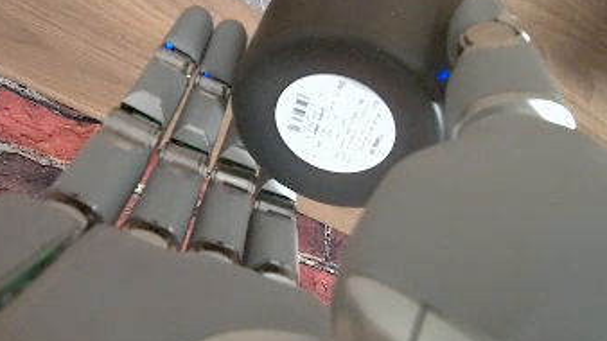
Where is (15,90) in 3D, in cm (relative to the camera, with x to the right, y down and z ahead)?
(-34.9, -8.9, 45.0)

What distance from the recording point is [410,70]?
9.7 cm

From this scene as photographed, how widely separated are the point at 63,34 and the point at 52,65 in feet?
0.17

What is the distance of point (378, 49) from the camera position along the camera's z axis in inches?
3.80

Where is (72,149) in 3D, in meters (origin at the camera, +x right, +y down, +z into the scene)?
(-0.282, -0.023, 0.462)

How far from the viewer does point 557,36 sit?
335 millimetres

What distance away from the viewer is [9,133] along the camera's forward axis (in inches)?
17.13

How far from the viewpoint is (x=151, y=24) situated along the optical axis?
36.2 centimetres

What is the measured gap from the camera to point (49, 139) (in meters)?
0.46

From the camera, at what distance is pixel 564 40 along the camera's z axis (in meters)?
0.34

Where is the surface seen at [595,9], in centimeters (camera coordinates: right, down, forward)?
(21.6, -11.1, 31.5)

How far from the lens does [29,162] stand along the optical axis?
0.43 metres

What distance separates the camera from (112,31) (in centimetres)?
37.3
